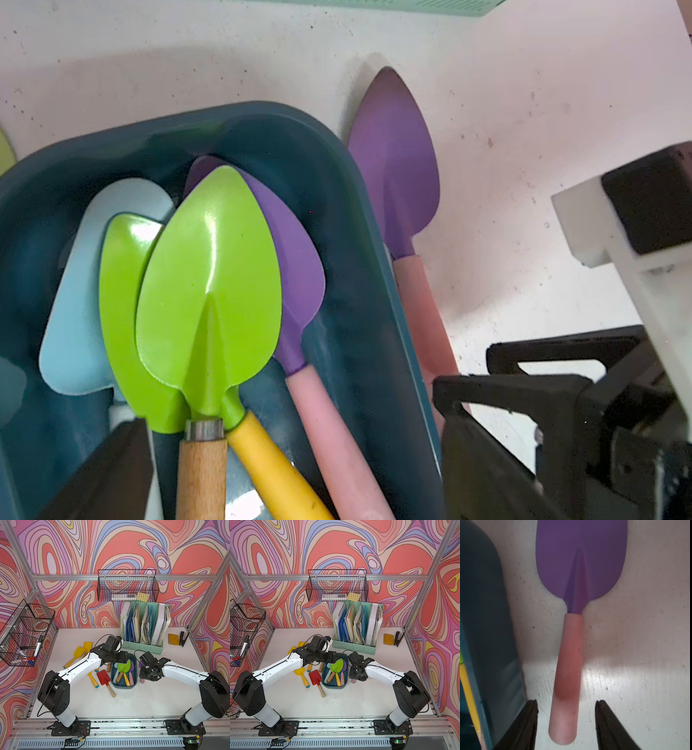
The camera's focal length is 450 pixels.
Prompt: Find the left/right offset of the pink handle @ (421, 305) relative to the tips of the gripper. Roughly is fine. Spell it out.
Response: right: eighty millimetres

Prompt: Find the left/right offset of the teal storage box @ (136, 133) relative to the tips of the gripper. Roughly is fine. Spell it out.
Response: left: sixty-one millimetres

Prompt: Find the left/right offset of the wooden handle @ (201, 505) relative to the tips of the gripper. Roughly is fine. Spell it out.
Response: left: thirty-nine millimetres

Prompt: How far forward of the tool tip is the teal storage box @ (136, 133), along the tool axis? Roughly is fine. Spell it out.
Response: one hundred five millimetres

